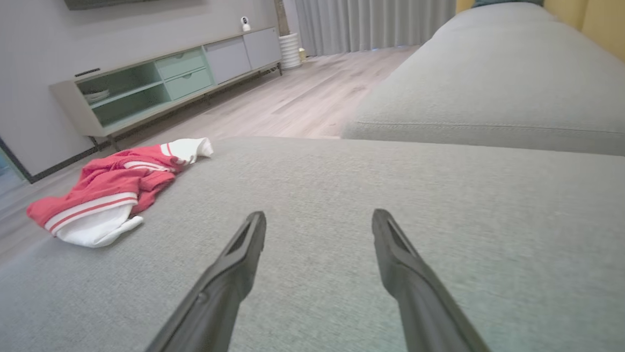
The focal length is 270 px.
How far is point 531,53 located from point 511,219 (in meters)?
0.653

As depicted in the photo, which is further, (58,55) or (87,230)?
(58,55)

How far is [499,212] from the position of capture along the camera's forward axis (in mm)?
191

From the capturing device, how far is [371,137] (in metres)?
0.534

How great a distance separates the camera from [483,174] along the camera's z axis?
24.2cm

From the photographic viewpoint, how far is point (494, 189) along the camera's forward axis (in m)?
0.217

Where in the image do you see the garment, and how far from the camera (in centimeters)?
(111, 198), 30.3 centimeters

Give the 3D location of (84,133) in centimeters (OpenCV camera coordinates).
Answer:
(-158.1, -29.4, 182.6)

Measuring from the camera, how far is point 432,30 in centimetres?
309.4

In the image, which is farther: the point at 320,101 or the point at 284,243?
the point at 320,101

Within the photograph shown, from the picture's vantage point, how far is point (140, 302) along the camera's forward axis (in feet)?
0.640

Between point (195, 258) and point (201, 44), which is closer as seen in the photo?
point (195, 258)

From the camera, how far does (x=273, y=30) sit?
2.895 metres

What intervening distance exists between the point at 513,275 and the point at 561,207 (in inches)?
3.26

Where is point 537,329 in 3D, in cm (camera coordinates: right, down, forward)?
(11.2, 7.6, 12.0)

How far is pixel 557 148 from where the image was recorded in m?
0.382

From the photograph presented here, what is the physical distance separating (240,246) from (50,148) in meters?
2.397

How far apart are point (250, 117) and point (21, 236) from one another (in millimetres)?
1358
